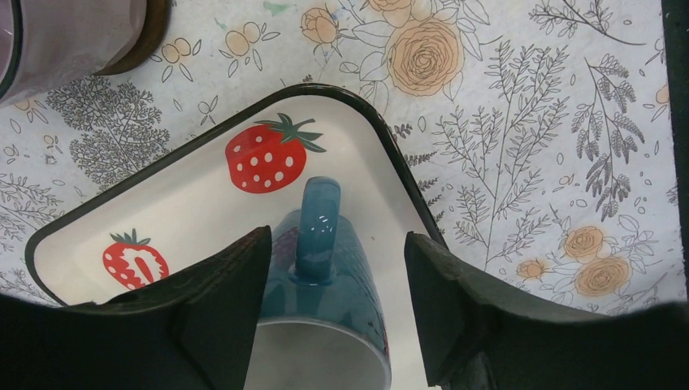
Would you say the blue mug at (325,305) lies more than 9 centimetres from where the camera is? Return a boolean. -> True
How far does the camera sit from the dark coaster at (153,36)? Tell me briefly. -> Close to 17.6 centimetres.
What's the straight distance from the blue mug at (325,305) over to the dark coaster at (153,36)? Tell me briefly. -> ~15.8 centimetres
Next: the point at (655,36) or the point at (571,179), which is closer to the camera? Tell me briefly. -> Looks like the point at (655,36).
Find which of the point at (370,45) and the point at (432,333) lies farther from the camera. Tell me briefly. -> Farther: the point at (370,45)
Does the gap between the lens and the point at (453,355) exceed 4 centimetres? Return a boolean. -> True
